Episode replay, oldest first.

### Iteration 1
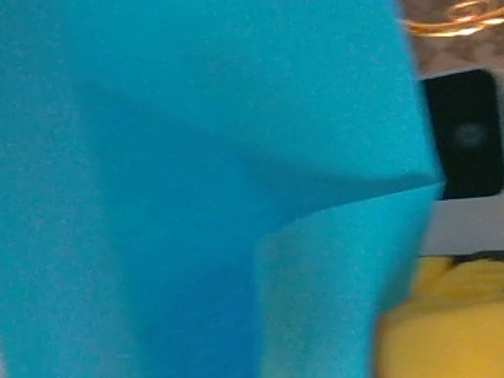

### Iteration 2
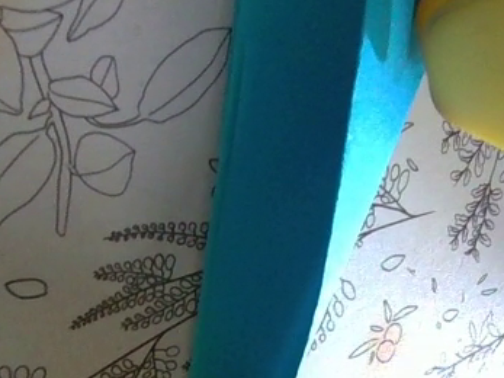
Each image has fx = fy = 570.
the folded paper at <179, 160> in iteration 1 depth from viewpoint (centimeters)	9.9
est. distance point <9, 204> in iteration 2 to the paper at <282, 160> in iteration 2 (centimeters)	4.2
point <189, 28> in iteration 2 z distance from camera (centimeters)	8.9
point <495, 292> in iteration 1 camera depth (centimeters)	12.3
